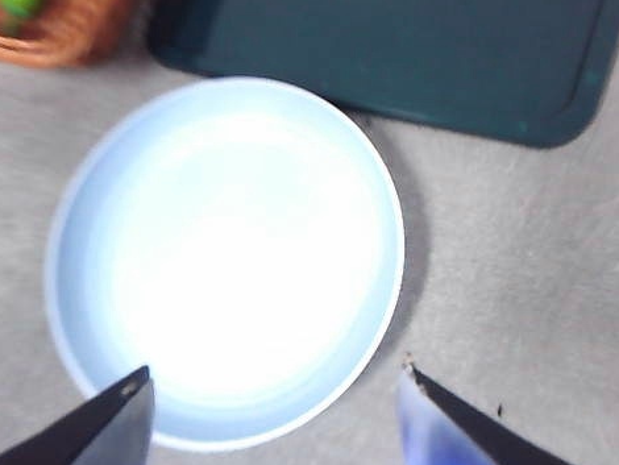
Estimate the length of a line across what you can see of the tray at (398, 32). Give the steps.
Real size ≈ 26.0 cm
Edge pixels: (150, 50), (615, 50)
Apparent size = 615 − 150 = 465 px
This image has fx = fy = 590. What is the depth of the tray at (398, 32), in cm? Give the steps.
Depth = focal length × real size ÷ apparent size = 590 × 26.0 ÷ 465 = 33.0 cm
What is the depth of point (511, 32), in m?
0.32
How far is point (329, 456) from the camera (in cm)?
29.8
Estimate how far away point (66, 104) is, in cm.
38.6
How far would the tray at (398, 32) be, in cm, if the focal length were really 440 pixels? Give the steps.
Depth = focal length × real size ÷ apparent size = 440 × 26.0 ÷ 465 = 24.6 cm
